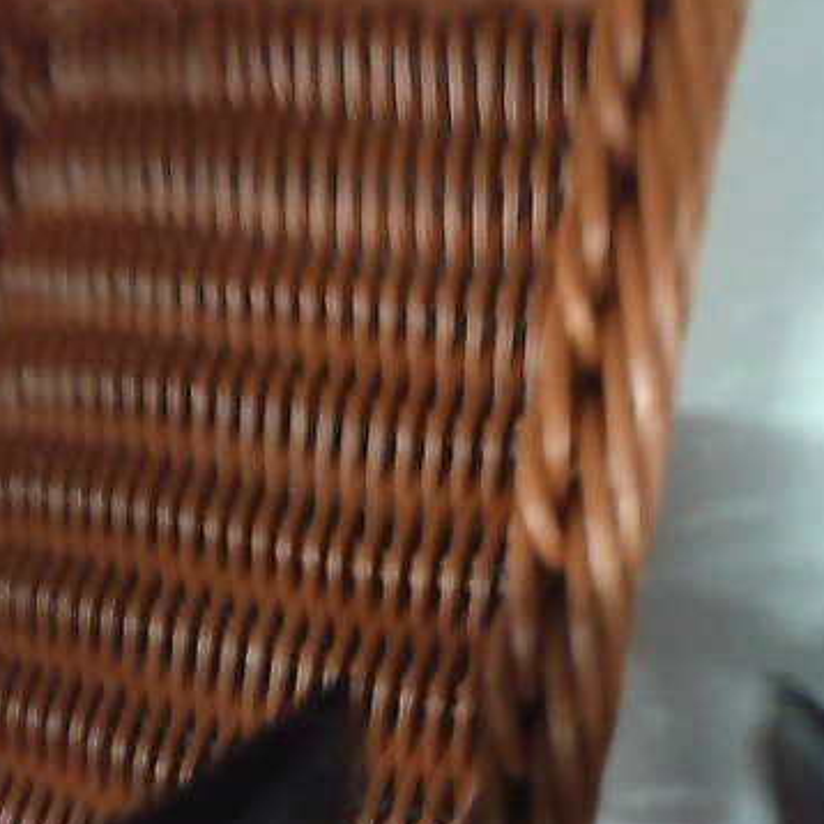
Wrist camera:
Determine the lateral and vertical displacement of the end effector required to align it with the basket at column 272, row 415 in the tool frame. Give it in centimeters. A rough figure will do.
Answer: 5 to the left, then 2 up
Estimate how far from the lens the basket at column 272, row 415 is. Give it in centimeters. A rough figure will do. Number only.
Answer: 19
